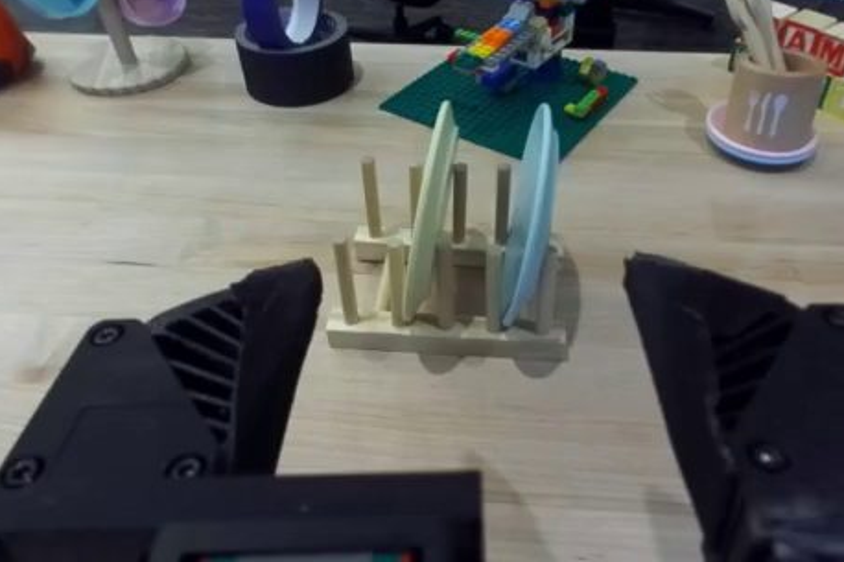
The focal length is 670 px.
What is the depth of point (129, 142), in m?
0.518
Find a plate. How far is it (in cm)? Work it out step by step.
Position in the image: (527, 240)
Endpoints: (516, 317), (548, 106)
Apparent span = √((548 - 516)² + (317 - 106)²) = 213 px
Real span ≈ 10.0 cm
Depth = focal length × real span / apparent span = 670 × 10.0 / 213 = 31.5 cm
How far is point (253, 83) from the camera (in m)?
0.553
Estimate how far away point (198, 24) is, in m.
2.672
